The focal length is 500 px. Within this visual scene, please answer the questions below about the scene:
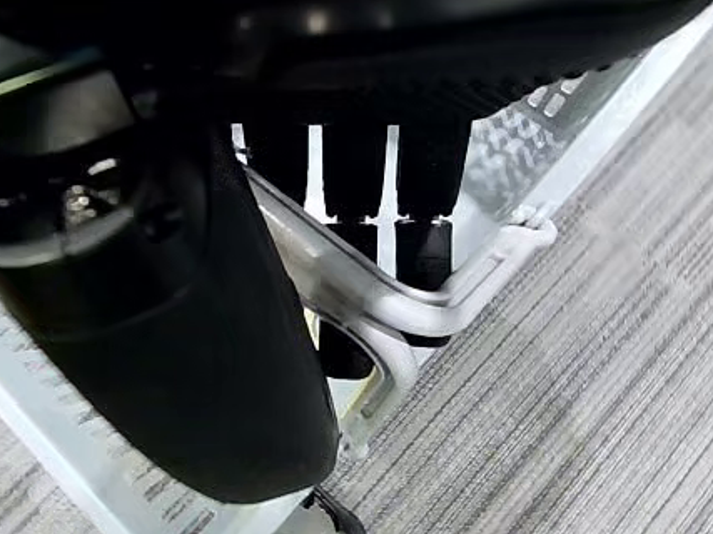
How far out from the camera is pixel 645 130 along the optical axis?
27.51 inches

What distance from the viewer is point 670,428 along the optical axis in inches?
22.67

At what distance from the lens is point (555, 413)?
58.3 centimetres

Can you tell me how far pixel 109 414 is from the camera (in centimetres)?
7.1

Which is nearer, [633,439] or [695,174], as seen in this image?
[633,439]

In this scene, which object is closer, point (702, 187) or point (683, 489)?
point (683, 489)

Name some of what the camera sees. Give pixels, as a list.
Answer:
- basket handle (455, 294)

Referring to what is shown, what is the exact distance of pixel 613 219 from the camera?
659 millimetres

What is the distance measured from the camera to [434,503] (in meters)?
0.553

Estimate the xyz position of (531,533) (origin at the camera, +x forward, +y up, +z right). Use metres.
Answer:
(0.542, -0.284, 0.185)

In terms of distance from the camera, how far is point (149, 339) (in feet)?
0.198

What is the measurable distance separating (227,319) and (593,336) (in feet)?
2.049

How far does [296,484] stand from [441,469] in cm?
51.6

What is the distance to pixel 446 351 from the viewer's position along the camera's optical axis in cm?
60.7

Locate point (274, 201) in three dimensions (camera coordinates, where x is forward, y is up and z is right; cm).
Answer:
(11.9, 1.6, -2.0)

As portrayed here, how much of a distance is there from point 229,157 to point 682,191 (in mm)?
743

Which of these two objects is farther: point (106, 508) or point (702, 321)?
point (702, 321)
